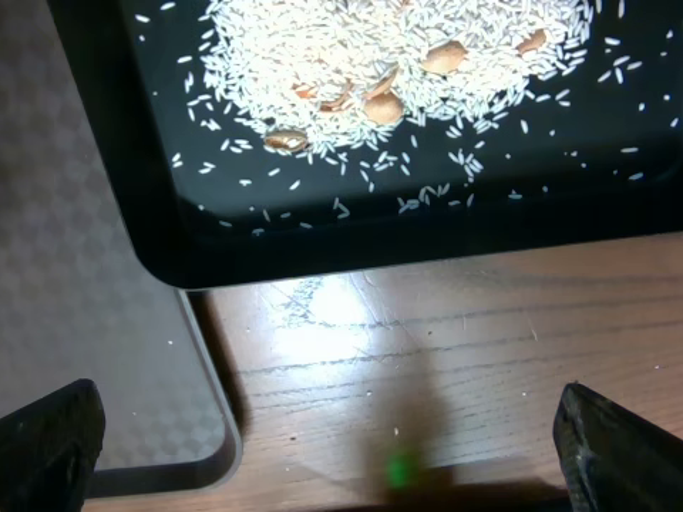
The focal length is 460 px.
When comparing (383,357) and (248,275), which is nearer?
(248,275)

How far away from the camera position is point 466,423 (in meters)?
0.294

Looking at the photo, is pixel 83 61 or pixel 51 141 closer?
pixel 83 61

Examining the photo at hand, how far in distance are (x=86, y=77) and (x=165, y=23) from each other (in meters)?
0.046

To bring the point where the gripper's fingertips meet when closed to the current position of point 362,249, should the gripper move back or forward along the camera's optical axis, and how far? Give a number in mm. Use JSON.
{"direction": "forward", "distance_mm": 130}

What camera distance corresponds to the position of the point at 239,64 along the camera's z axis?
0.212 metres

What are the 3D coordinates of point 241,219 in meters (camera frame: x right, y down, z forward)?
(-0.054, -0.019, 0.244)

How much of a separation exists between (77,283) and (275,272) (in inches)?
5.22

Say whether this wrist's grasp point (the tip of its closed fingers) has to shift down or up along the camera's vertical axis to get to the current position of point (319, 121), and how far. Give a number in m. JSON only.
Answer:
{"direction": "up", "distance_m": 0.099}

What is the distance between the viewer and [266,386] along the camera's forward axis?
0.291 metres

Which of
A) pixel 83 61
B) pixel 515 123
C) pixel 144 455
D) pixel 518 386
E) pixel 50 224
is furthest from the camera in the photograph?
pixel 144 455

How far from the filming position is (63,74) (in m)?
0.219

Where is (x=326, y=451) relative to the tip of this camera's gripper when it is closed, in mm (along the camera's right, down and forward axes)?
(-6, 97, 216)

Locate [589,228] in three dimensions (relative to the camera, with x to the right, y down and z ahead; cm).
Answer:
(10.9, -1.2, 20.7)

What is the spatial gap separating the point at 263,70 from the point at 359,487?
0.902 feet

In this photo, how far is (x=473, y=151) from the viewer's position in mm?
223

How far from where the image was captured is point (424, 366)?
0.279 metres

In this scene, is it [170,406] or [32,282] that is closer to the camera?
[32,282]

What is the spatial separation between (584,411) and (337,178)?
6.52 inches

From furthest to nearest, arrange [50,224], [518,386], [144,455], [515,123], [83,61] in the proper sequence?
[144,455], [518,386], [50,224], [515,123], [83,61]

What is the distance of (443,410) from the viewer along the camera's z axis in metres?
0.291

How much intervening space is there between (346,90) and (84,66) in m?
0.113

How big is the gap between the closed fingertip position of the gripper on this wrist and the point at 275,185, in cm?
16.0

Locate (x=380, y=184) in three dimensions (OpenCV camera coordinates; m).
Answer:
(0.019, -0.036, 0.232)

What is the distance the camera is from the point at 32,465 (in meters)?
0.071

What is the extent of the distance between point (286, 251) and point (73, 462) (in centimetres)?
15.8

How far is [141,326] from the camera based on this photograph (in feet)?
0.902
